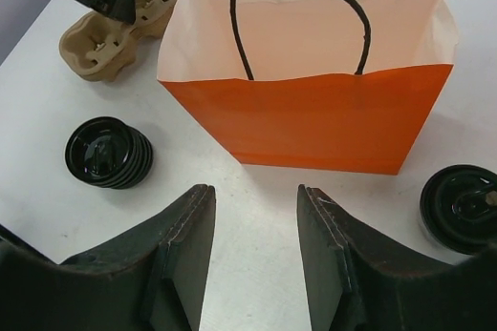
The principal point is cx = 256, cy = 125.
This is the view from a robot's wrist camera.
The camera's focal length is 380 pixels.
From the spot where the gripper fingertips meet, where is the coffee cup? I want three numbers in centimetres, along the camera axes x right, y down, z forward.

(20.6, 5.9, 20.3)

